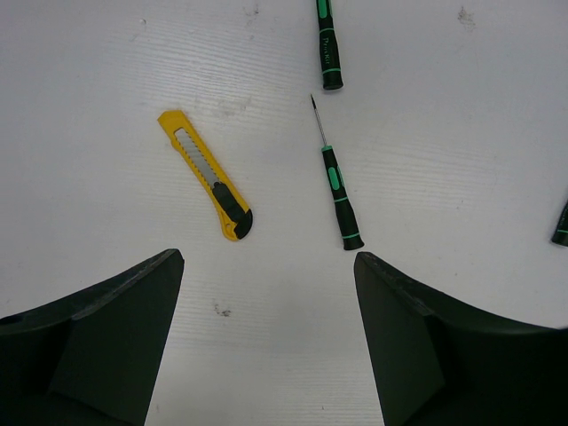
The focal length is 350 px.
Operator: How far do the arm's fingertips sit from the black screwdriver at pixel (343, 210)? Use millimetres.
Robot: 180mm
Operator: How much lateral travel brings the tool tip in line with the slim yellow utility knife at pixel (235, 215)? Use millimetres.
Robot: Left by 35mm
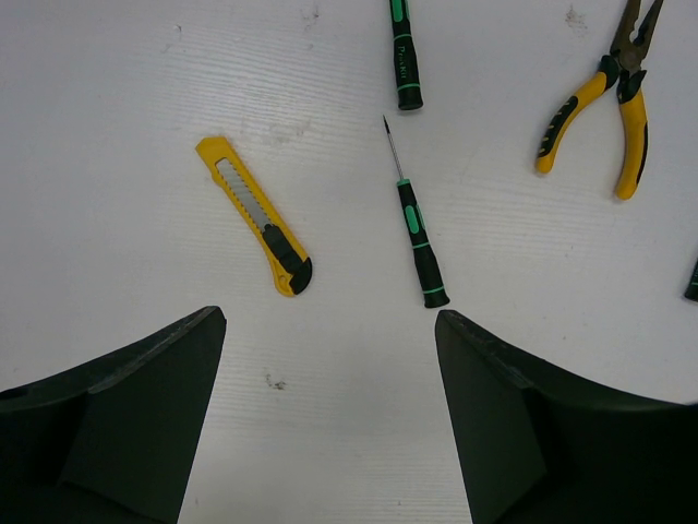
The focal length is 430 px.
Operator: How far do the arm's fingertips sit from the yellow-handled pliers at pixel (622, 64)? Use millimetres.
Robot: 314mm
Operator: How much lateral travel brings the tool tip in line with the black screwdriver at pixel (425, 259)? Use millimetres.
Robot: Right by 65mm
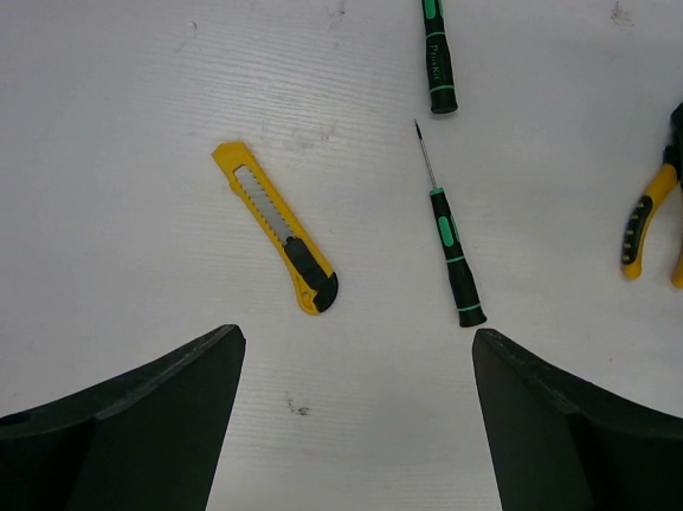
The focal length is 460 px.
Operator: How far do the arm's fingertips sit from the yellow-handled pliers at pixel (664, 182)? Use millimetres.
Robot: 293mm
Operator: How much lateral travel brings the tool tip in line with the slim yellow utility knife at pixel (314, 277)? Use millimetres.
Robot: Left by 35mm
